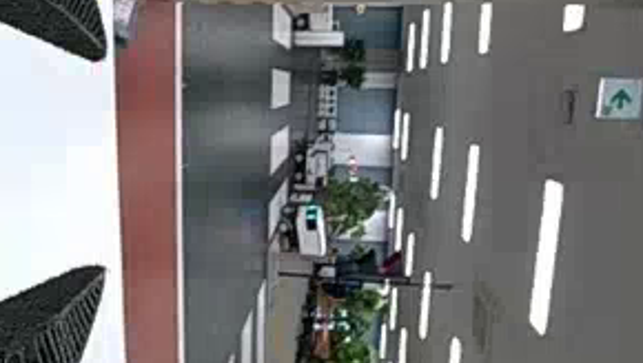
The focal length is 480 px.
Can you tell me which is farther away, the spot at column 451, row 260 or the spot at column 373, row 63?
The spot at column 373, row 63.
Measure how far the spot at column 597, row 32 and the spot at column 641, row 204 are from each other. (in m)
1.28 m.
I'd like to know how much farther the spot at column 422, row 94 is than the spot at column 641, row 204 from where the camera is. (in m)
7.52 m.
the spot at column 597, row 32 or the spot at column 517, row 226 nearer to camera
The spot at column 597, row 32.
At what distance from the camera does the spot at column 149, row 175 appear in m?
2.54 m.
